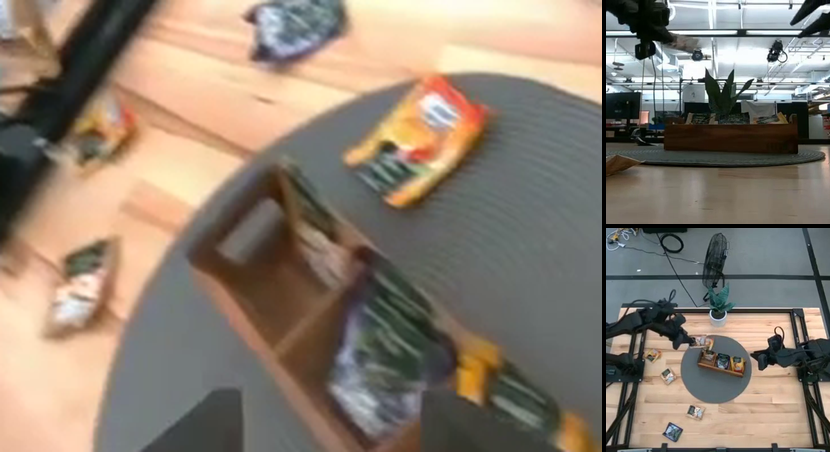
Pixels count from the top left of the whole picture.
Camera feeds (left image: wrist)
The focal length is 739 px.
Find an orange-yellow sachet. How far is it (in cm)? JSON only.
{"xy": [418, 139], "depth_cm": 41.9}
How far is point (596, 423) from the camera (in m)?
0.308
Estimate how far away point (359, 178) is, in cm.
43.7
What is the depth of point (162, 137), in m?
0.576
